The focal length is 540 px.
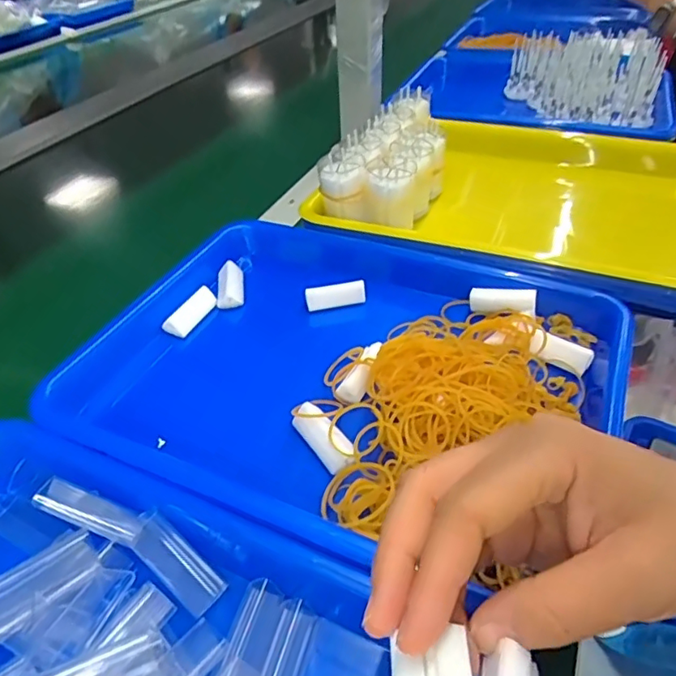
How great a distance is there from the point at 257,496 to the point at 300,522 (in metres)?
0.026

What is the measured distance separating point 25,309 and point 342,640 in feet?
3.995

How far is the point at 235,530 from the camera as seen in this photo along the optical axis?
263mm

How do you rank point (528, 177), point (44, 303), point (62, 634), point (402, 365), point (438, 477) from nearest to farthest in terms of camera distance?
point (438, 477) → point (62, 634) → point (402, 365) → point (528, 177) → point (44, 303)

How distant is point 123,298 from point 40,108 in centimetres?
76.1

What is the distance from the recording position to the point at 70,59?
1.559 m

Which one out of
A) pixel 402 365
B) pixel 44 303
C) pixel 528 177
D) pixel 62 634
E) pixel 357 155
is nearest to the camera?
pixel 62 634

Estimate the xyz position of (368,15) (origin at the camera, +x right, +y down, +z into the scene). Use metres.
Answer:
(0.033, -0.345, 0.574)

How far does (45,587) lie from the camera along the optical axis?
10.19 inches

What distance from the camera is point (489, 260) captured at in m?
0.398

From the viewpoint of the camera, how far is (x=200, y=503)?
0.273m

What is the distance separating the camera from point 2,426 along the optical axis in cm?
31.5

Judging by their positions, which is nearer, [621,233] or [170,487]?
[170,487]

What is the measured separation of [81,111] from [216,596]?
1.693m

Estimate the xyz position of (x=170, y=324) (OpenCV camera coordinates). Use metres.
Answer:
(-0.123, -0.010, 0.395)

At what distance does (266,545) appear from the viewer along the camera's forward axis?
0.257 m

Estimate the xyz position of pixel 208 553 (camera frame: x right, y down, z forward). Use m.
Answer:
(-0.065, 0.108, 0.268)

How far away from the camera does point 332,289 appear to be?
15.98 inches

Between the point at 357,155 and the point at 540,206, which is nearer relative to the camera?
the point at 357,155

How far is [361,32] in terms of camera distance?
582 mm

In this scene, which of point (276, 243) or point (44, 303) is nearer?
point (276, 243)

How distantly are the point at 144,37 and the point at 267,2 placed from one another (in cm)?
117.2

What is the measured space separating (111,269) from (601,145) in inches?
48.58
